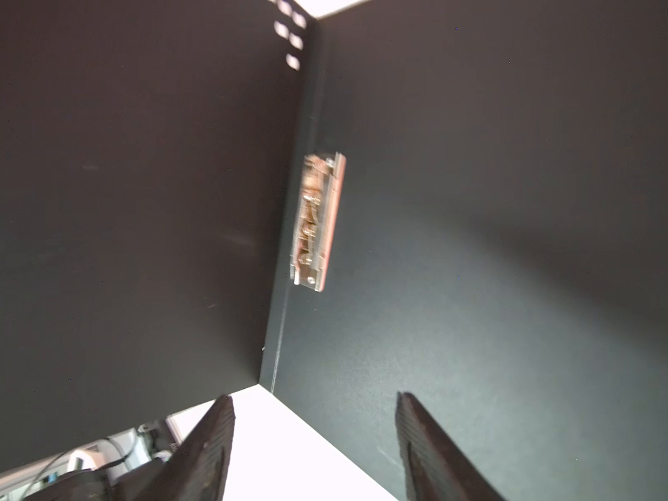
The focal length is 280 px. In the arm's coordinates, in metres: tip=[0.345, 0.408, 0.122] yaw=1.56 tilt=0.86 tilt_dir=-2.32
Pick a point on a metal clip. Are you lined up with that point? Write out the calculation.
Metal clip: at (322, 178)
Spot straight below the gripper: (416, 347)
Gap right in the picture: about -0.066 m
Gap up in the picture: about 0.108 m
Picture right, in the arm's axes = (cos(yaw), sin(yaw)) = (cos(1.56), sin(1.56)) = (0.011, 1.000)
Picture up, in the arm's axes = (-sin(yaw), cos(yaw)) = (-1.000, 0.011)
Move = gap right * picture right + gap up * picture up = -0.066 * (0.011, 1.000) + 0.108 * (-1.000, 0.011) = (-0.109, -0.065) m
New position = tip + move = (0.345, 0.408) + (-0.109, -0.065) = (0.236, 0.343) m
Distance to move = sqrt((-0.109)^2 + (-0.065)^2) = 0.127 m
Lined up (within 0.02 m)? 0.127 >= 0.02, so no
